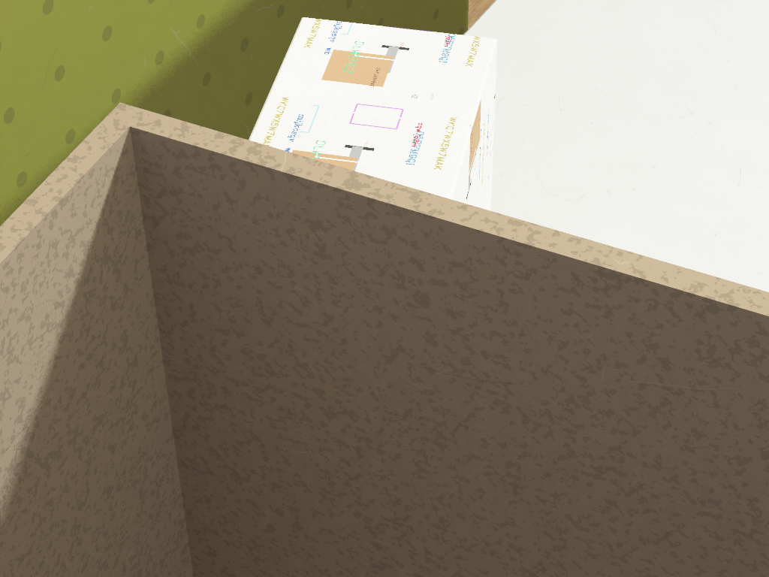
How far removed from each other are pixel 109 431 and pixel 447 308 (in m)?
0.114

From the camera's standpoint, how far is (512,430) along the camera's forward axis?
0.465 metres

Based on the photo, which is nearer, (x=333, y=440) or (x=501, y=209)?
(x=333, y=440)

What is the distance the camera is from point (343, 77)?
52.2 centimetres

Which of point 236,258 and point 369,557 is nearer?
point 236,258

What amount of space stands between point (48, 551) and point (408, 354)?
0.117 meters

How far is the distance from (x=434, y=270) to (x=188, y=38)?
78.1 centimetres

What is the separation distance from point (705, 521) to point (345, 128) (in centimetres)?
15.3

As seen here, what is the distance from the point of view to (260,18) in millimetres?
1266

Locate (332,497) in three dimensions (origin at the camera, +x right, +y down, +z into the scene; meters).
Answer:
(-0.016, 0.063, 0.522)

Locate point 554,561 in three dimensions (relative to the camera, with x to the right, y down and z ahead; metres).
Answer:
(0.049, 0.078, 0.494)

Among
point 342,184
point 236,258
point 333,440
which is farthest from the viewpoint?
point 333,440

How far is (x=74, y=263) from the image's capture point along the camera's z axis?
45.0 centimetres

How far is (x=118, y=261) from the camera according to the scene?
1.546 feet

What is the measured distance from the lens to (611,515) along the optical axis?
1.541ft

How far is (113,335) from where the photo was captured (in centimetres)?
48.1

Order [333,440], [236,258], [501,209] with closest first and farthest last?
[236,258] < [333,440] < [501,209]

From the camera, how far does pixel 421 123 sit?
0.505m

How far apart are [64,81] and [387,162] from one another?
2.047 feet

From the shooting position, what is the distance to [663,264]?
0.413 m

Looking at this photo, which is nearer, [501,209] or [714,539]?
[714,539]

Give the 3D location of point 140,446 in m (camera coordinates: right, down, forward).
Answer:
(-0.074, 0.048, 0.518)
